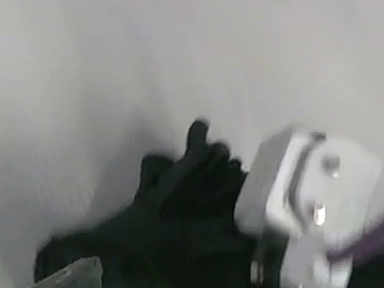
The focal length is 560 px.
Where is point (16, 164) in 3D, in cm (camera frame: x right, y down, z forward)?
(-9.7, 1.2, 32.8)

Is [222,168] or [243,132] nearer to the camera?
[222,168]

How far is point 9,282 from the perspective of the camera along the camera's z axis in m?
0.310

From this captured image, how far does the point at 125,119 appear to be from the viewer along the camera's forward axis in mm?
369

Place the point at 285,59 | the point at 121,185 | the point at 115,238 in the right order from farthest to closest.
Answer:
1. the point at 285,59
2. the point at 121,185
3. the point at 115,238

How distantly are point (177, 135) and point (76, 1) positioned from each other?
104 millimetres

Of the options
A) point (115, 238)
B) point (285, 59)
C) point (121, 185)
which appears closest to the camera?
point (115, 238)

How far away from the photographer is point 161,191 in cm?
30.5

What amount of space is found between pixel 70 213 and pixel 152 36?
13.5 cm

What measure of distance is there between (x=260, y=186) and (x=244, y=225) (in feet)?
0.057

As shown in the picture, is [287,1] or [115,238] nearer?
[115,238]

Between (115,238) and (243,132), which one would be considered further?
(243,132)

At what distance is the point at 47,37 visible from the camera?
14.00 inches

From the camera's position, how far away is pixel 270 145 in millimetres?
221

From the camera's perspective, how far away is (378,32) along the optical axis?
531 mm

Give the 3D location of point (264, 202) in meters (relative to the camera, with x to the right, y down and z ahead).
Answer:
(0.027, 0.021, 0.203)

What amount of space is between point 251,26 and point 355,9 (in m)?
0.134

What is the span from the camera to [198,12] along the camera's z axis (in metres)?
0.420

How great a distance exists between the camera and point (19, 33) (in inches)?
13.68

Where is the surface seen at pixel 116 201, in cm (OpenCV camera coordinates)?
(-4.6, 3.6, 35.4)

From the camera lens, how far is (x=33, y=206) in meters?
0.328

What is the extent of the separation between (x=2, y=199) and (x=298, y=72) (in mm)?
254

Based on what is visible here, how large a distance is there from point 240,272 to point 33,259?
0.121 metres
